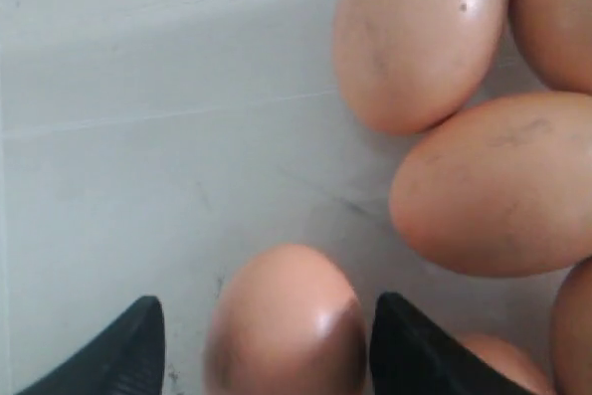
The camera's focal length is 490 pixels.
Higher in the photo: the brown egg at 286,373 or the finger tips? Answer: the finger tips
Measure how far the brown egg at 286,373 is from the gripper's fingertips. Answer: 0.5 in
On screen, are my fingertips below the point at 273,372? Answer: no
